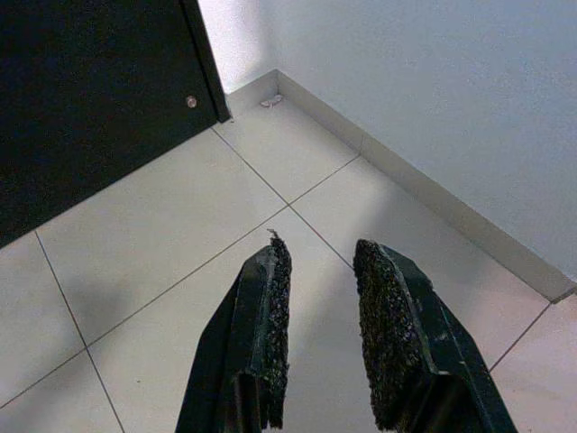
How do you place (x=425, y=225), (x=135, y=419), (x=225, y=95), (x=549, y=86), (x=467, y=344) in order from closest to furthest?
1. (x=467, y=344)
2. (x=549, y=86)
3. (x=135, y=419)
4. (x=425, y=225)
5. (x=225, y=95)

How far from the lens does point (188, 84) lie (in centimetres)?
101.0

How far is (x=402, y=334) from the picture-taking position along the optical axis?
2.89 inches

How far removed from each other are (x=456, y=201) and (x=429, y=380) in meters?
0.871

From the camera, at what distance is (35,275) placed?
3.051ft

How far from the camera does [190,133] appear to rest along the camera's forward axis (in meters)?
1.127

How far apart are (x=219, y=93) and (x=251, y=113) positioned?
144mm

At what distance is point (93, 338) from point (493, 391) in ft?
3.106

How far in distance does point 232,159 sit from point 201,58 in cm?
28.7

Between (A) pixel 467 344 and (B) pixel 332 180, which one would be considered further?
(B) pixel 332 180

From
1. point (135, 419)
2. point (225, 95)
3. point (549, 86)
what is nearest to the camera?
point (549, 86)

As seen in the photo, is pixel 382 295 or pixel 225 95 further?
pixel 225 95

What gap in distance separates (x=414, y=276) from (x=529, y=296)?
885 millimetres

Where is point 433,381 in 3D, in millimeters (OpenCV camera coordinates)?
(26, 32, 66)

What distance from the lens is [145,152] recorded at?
42.01 inches

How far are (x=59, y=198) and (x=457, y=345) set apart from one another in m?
1.135

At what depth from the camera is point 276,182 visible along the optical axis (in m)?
1.021

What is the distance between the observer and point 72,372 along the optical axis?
79.1cm

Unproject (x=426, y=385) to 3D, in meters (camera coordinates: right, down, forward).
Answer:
(0.025, 0.033, 0.067)

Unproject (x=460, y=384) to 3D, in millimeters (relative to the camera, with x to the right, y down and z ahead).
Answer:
(30, 32, 64)

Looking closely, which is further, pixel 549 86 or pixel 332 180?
pixel 332 180

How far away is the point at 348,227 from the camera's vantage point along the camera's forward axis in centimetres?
92.2

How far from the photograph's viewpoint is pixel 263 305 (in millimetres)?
80
